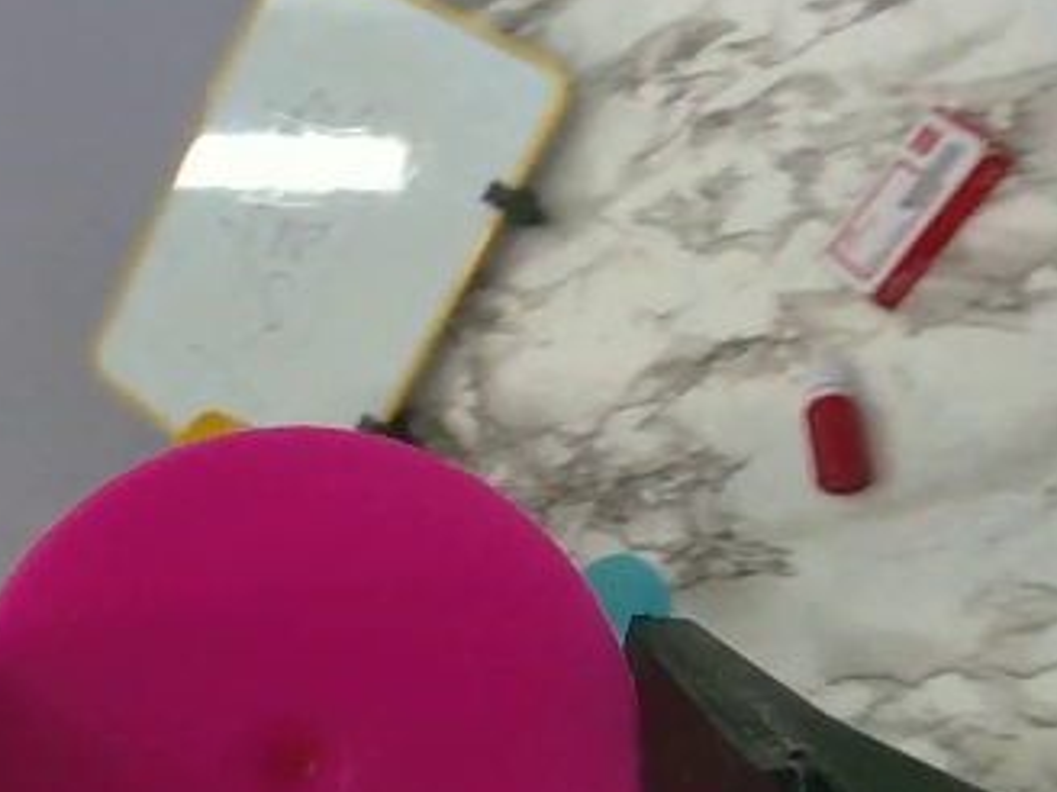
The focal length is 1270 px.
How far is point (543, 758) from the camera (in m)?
0.13
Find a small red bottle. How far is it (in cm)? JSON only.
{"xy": [845, 471], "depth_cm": 46.5}
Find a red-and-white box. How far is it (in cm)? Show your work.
Pixel: (952, 165)
Edge pixels: (884, 178), (954, 234)
Size in the image = sqrt((954 - 884)^2 + (234 - 178)^2) = 90 px
Real size: about 3.5 cm
Depth = focal length * real size / size in the image = 1270 * 3.5 / 90 = 49.4 cm
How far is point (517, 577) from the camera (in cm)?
13.2
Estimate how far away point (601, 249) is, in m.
0.64
